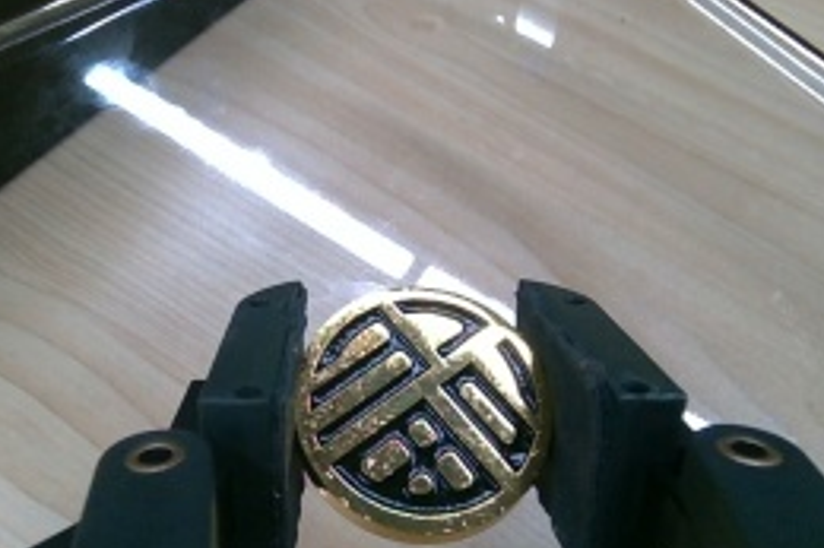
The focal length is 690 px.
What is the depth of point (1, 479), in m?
0.169
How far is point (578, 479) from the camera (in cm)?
7.9
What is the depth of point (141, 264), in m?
0.200
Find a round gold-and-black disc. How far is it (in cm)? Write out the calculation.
Location: (416, 410)
Opposite edges: (421, 289), (421, 540)
Size in the image = 540 − 289 = 251 px
True size ≈ 3.2 cm
Distance from the camera = focal length × true size / size in the image = 690 × 3.2 / 251 = 8.8 cm
